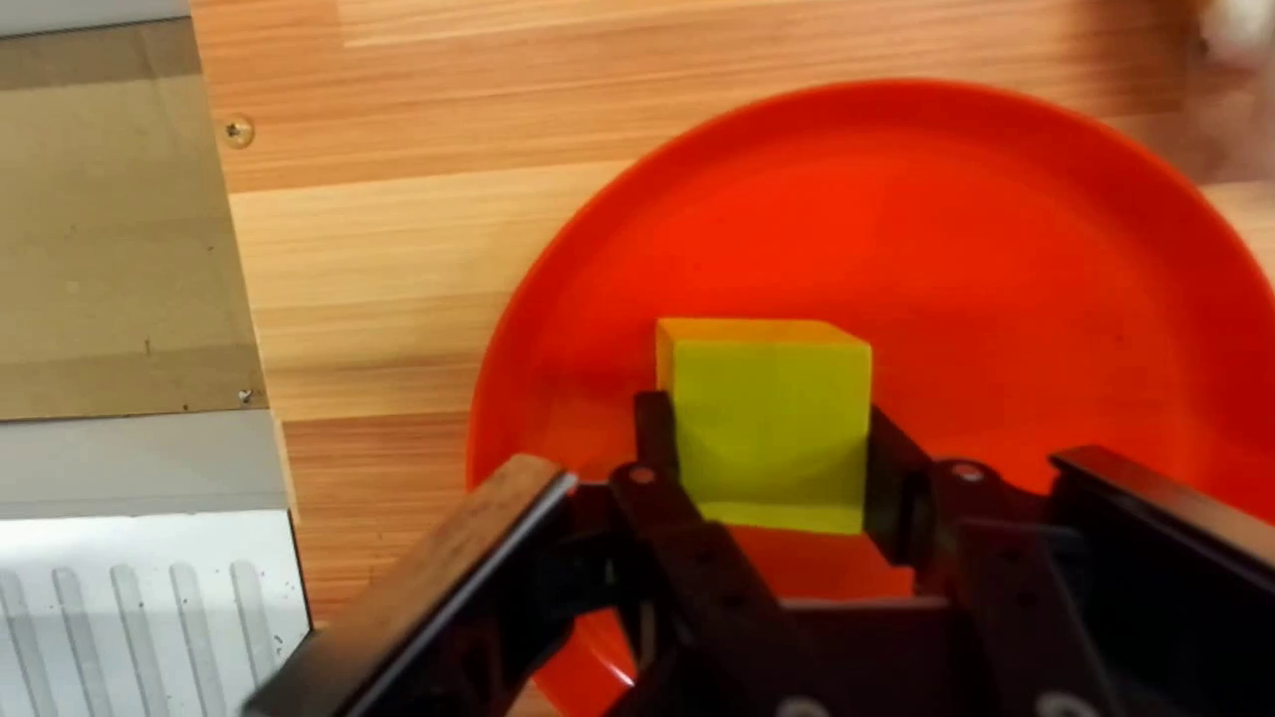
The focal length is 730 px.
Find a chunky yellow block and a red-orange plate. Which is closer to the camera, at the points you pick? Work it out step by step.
Chunky yellow block: pixel (763, 379), depth ≈ 15.0 cm
Red-orange plate: pixel (936, 215), depth ≈ 17.2 cm
Comparison: 15.0 < 17.2
Closer to the camera: chunky yellow block
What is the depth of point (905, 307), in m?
0.18
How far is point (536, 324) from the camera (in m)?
0.18
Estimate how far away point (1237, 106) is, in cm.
16.3
